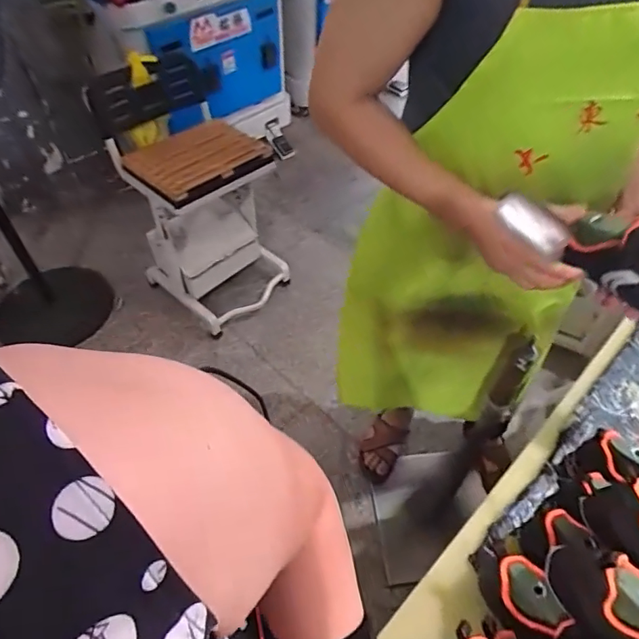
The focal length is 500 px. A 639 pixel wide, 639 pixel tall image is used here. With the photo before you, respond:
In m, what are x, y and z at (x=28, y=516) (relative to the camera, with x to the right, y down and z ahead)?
(-0.085, 0.058, 0.146)

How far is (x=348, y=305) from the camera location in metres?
1.092

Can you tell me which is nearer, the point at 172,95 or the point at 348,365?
the point at 348,365

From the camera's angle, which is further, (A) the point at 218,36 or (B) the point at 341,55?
(A) the point at 218,36

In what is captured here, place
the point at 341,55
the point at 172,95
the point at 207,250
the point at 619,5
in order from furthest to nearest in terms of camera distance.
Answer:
the point at 207,250 > the point at 172,95 > the point at 341,55 > the point at 619,5

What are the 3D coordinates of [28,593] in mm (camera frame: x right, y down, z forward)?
(-83, 78, 141)

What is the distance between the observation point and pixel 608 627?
1.609 ft

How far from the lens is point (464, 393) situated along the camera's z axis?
3.786 ft

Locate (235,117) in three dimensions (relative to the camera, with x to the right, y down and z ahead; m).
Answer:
(-0.392, -0.939, 2.312)

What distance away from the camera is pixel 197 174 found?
59.15 inches

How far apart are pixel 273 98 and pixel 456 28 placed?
193.3 centimetres

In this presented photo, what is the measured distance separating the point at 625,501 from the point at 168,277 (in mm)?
1688

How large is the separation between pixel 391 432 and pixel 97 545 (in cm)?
144.8

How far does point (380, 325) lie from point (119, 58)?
1733mm

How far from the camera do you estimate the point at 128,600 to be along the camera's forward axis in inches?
6.32

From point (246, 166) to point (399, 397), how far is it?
2.739 ft

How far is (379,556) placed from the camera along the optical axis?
1403mm

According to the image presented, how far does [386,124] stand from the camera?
2.277 ft

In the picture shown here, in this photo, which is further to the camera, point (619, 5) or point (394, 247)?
point (394, 247)

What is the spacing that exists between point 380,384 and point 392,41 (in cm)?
75.3

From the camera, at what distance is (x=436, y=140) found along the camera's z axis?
68.5 centimetres

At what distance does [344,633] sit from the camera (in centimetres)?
38.9

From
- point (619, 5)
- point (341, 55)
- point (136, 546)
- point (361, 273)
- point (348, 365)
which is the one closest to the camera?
point (136, 546)
